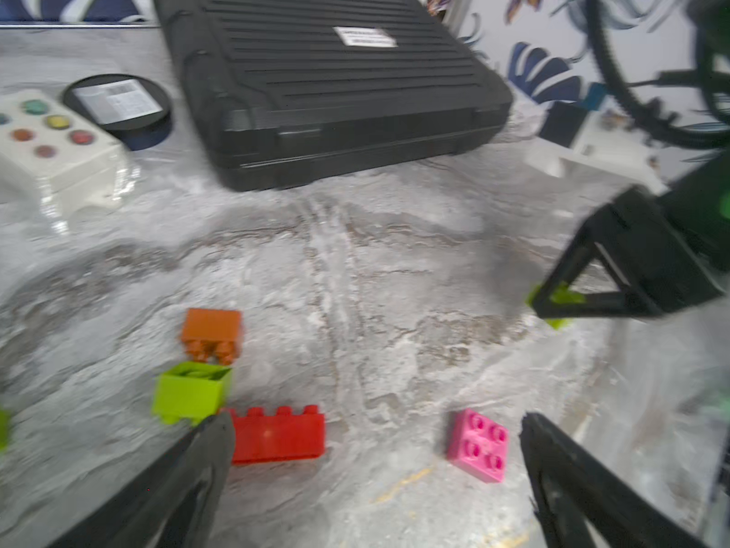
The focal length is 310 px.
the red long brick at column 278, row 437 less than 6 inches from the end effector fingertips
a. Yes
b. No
a. Yes
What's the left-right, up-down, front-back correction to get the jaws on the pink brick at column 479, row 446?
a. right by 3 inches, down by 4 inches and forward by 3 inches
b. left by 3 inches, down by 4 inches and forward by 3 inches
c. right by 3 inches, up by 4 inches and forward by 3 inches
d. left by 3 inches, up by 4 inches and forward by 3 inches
a. right by 3 inches, down by 4 inches and forward by 3 inches
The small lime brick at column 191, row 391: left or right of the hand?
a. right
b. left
b. left
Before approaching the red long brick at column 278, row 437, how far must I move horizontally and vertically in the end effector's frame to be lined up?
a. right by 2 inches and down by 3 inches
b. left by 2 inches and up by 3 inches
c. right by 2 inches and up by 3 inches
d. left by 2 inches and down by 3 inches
d. left by 2 inches and down by 3 inches
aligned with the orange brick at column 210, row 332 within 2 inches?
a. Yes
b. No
b. No
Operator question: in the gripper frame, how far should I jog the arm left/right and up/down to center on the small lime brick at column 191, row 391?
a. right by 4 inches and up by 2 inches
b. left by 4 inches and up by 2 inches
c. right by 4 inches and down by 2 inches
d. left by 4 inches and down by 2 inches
d. left by 4 inches and down by 2 inches
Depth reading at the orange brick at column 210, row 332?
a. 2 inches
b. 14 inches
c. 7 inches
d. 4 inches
c. 7 inches
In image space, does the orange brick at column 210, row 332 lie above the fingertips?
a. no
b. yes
b. yes
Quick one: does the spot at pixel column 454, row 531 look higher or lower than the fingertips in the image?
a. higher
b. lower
b. lower
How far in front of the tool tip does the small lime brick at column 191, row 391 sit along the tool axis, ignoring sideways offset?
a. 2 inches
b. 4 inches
a. 2 inches
